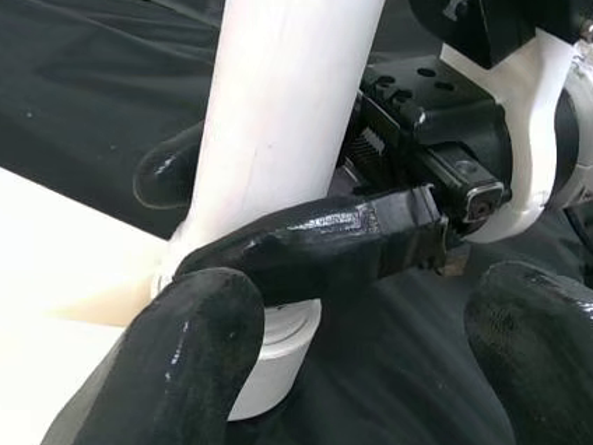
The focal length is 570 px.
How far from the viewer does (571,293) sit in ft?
0.245

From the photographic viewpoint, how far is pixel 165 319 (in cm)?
7.4

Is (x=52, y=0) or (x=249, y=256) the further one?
(x=52, y=0)

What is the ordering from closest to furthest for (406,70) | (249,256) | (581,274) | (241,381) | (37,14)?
(241,381) → (249,256) → (406,70) → (581,274) → (37,14)

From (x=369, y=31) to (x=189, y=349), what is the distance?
98 millimetres

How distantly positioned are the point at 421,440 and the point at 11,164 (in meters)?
0.212

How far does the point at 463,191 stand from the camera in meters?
0.141

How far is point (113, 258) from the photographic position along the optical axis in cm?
19.5

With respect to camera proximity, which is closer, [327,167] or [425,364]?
[327,167]

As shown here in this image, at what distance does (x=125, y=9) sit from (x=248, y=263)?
0.391m

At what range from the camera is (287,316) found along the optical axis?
157mm

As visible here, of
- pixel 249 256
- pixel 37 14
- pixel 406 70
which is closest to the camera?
pixel 249 256

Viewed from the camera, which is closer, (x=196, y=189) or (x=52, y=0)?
(x=196, y=189)

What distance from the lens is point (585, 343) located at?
0.217 ft

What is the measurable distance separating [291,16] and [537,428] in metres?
0.097

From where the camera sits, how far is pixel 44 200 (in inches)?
8.41

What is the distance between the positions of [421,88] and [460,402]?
0.118 meters

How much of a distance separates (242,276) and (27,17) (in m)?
0.369

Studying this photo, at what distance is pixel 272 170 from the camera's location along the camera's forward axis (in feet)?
0.471

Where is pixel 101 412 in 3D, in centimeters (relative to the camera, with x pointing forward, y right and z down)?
(5.9, -2.1, 2.0)

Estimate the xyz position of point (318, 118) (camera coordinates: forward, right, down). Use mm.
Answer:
(140, 5, -26)

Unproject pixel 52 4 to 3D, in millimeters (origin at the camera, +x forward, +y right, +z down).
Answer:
(422, -179, -160)

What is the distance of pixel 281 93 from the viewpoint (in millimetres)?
135
